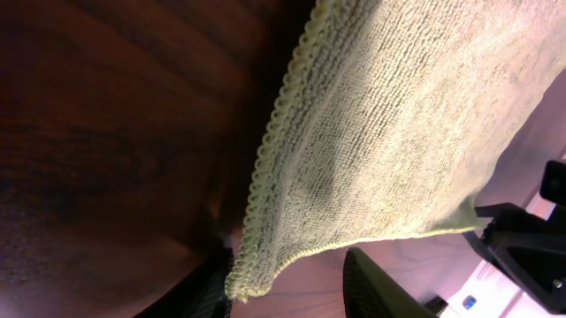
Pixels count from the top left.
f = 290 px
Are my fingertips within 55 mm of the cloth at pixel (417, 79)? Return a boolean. false
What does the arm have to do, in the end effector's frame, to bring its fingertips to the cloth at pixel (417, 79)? right: 52 mm / up: 51 mm / forward: 41 mm
